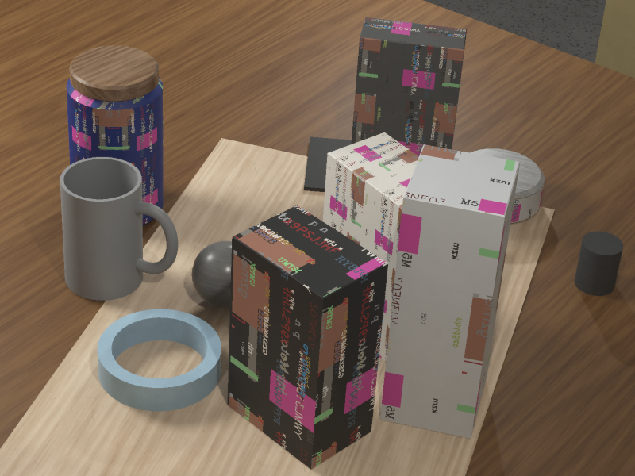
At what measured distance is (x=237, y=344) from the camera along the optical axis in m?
1.156

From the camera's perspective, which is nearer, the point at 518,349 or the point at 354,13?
the point at 518,349

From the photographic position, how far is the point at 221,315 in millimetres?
1293

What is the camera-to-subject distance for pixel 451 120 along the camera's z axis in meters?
1.341

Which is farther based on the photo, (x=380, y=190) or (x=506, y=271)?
(x=506, y=271)

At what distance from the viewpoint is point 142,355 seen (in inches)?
48.99

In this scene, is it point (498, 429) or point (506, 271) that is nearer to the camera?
point (498, 429)

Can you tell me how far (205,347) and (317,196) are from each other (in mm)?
266

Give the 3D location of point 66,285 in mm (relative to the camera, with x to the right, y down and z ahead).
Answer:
(-216, 41, 1317)

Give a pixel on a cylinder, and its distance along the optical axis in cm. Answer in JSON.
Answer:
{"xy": [598, 263], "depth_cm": 132.7}

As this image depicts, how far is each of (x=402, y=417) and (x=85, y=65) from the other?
16.39 inches

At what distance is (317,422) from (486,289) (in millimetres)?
157

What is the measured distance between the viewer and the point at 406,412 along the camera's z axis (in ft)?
3.890

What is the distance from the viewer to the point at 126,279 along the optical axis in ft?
4.259

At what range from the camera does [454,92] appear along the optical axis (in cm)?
132.5

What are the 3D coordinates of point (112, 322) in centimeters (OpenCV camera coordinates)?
(-17.1, 7.0, 127.7)

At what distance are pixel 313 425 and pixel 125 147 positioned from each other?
0.342m

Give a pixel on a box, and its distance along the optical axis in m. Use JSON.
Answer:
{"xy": [305, 334], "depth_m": 1.085}

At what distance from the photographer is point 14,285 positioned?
1.312 m
